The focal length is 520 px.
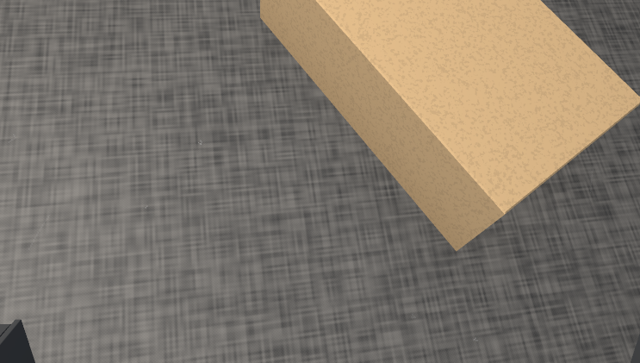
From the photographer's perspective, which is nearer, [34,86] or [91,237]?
[91,237]

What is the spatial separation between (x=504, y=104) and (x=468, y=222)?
6.6 centimetres

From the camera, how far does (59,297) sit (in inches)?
10.75

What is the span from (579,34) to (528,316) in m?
0.226

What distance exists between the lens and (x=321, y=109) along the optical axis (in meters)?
0.336

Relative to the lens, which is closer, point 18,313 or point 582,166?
point 18,313

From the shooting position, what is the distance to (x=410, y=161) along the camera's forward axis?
294 mm

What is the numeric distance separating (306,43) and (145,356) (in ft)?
0.659

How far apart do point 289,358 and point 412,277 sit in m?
0.083

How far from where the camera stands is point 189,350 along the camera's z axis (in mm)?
270

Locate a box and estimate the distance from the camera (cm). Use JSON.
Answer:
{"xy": [450, 84], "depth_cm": 27.3}

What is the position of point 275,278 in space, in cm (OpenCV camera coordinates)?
(-2.5, 5.4, 28.9)

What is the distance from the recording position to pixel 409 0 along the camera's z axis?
292 mm

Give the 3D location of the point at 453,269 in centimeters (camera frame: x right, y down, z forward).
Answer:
(7.9, 5.2, 30.3)

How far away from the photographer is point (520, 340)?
291 millimetres

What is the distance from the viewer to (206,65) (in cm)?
33.9

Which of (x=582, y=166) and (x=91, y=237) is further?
(x=582, y=166)

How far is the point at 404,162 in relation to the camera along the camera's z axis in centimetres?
30.1
